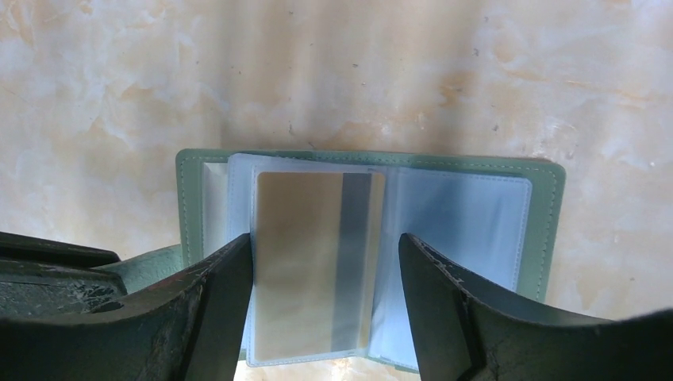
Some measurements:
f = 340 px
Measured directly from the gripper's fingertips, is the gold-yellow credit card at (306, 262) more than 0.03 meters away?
No
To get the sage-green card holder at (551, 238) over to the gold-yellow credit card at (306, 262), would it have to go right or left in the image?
left
